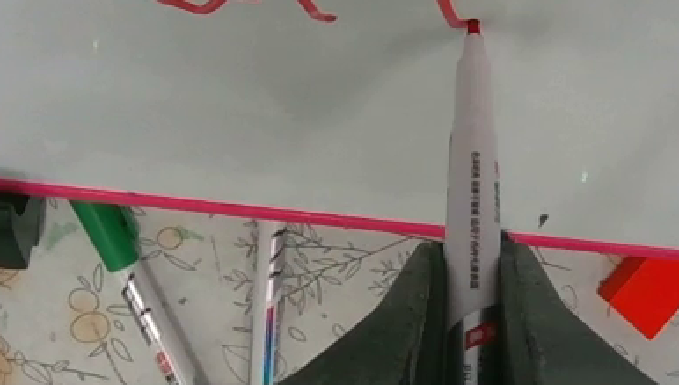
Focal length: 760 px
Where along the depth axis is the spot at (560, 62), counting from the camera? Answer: about 18.4 cm
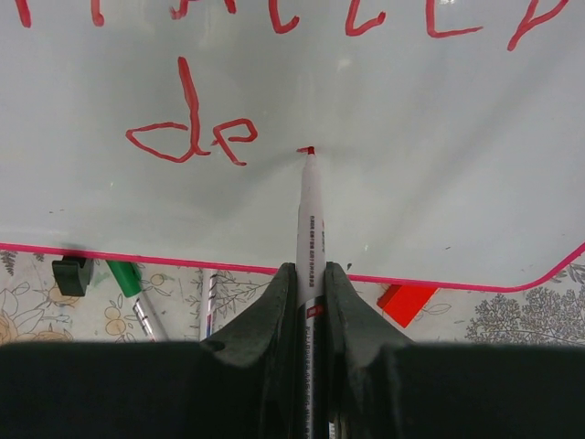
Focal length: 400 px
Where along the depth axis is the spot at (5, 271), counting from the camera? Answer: about 25.7 cm
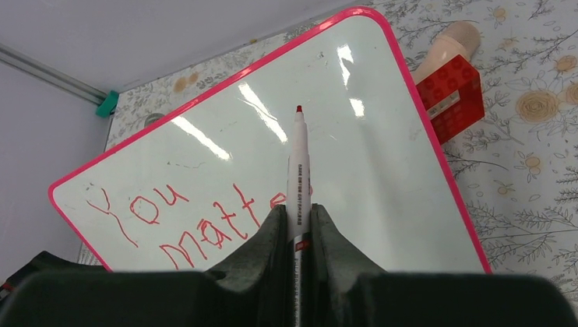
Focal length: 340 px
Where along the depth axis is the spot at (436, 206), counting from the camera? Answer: about 27.0 cm
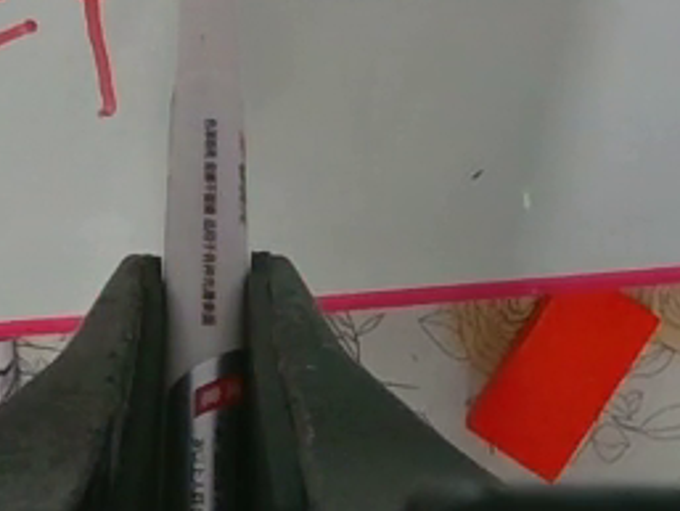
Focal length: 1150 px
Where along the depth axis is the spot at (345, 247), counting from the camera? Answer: about 27.9 cm
